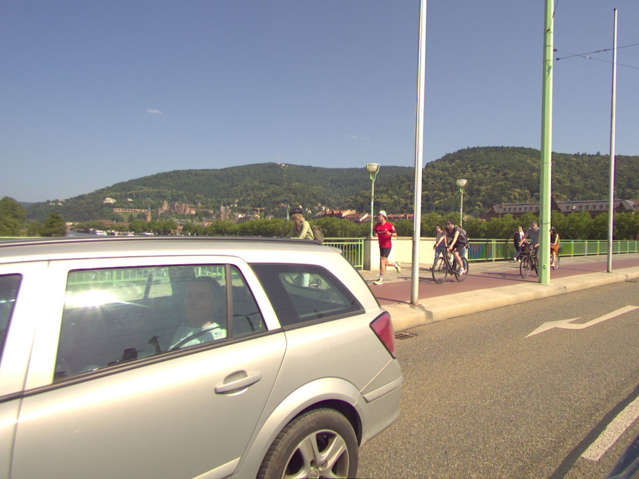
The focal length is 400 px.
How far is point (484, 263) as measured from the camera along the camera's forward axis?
1659cm

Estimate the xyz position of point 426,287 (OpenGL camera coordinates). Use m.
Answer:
(2.66, -1.12, -9.51)

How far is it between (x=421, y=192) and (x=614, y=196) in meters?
11.9

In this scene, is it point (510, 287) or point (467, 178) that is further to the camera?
point (467, 178)

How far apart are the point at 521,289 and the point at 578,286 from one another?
2969mm

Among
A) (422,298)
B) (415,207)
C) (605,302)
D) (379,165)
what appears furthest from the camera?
(379,165)

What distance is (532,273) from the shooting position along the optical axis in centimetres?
1236

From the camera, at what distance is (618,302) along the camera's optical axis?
8922 mm

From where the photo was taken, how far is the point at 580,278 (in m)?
12.2

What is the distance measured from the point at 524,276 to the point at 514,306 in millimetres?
4594

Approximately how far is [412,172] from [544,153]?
6192mm

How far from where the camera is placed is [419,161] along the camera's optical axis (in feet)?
24.7

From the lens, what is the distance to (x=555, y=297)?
9.77m

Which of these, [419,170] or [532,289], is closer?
[419,170]

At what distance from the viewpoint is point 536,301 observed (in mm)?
9067

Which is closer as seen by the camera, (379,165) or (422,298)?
(422,298)

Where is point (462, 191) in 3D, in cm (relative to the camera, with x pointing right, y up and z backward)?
(614, 195, -1647)

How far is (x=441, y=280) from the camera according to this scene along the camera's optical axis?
1039cm

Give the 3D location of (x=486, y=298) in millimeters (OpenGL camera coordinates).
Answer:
(3620, -1210, -8310)

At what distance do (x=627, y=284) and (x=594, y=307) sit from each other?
227 inches

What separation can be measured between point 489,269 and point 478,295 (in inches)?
259

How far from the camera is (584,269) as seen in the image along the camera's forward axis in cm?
1522

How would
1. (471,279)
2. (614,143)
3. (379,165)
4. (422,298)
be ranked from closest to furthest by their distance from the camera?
(422,298)
(471,279)
(379,165)
(614,143)
